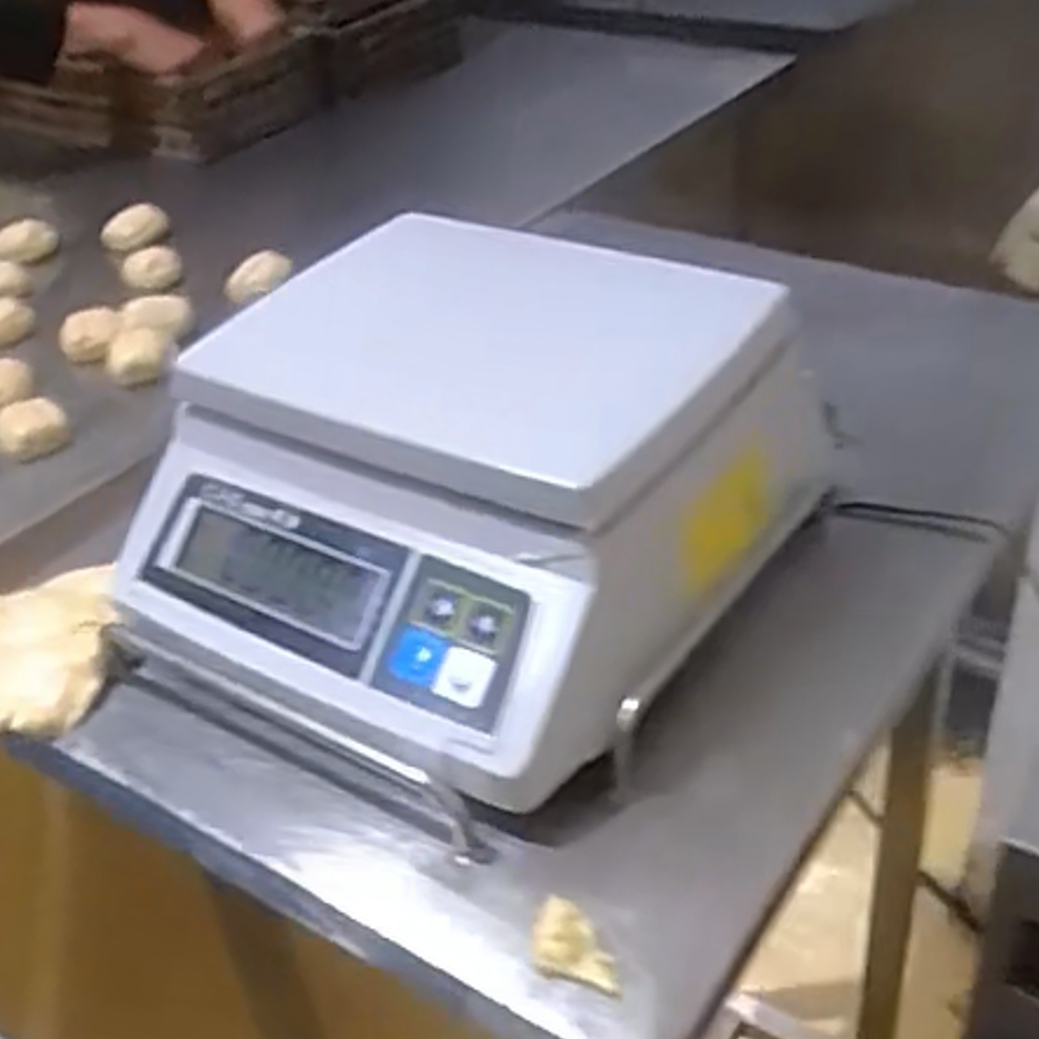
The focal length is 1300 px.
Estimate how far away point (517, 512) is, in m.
0.556
